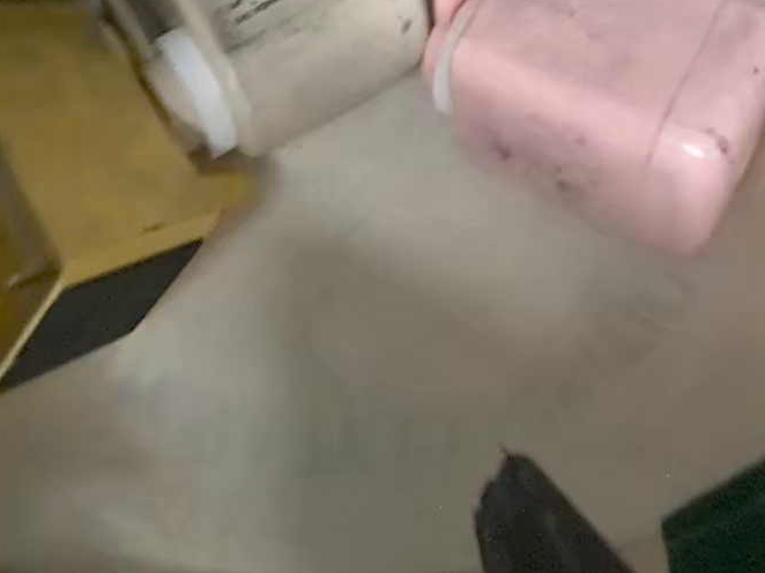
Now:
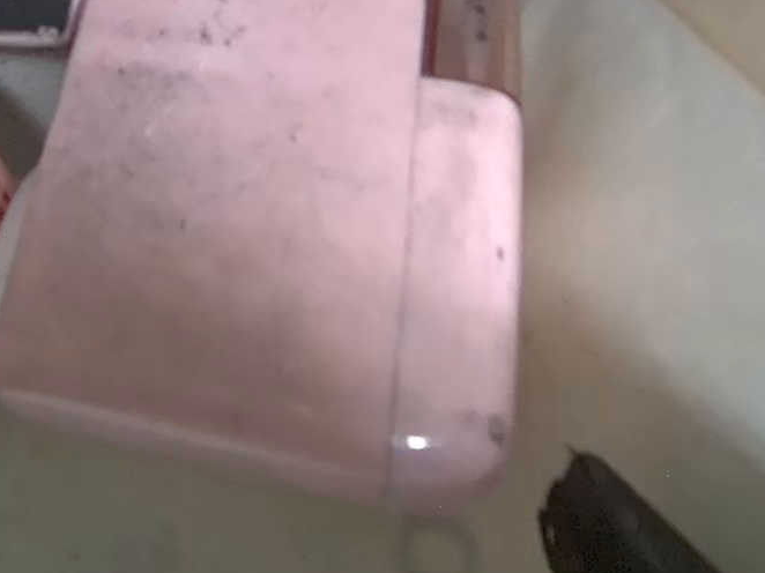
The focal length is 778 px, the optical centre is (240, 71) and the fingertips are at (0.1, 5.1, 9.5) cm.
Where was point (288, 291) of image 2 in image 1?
[623, 54]
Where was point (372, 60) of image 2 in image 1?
out of view
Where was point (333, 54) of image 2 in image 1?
out of view
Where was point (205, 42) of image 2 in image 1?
out of view
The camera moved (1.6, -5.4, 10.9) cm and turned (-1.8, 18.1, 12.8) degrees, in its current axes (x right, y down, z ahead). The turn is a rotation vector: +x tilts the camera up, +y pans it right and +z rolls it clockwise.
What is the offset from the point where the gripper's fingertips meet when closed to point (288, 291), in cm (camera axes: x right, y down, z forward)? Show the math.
Same point in image 1: (623, 54)
Lens distortion: small
Corrected for the turn = (623, 54) rotated by (1.8, -18.1, -12.8) degrees = (339, -19)
Parallax in y = -19 - 291 = -310 px
Pixels from centre = -19 - 71 = -90 px
Depth = (focal length * move down - pixels from centre * move ahead) / parallax = (778 * (-5.4) - (-90) * 10.9) / (-310) = (-4201.2 - (-981)) / (-310) = -3220.2 / (-310) = 10.4 cm
Right of the camera ~ 0.6 cm
Down from the camera ~ 2.7 cm
From the fingertips = (right, down, depth) - fingertips = (0.6, 2.7, 10.4) - (0.1, 5.1, 9.5) = (0.5, -2.4, 0.9) cm
Between the fingers? no
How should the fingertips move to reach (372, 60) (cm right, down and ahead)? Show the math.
Same point in image 1: out of view, so can't triangulate
Depth by eye ~ 11.4 cm
Right of the camera = (x - centre x) * depth / focal length = (372 - 240) * 11.4 / 778 = 1.9 cm
Down from the camera = (y - centre y) * depth / focal length = (60 - 71) * 11.4 / 778 = -0.2 cm
From the fingertips = (right, down, depth) - fingertips = (1.9, -0.2, 11.4) - (0.1, 5.1, 9.5) = (1.8, -5.3, 1.9) cm
Between the fingers? no
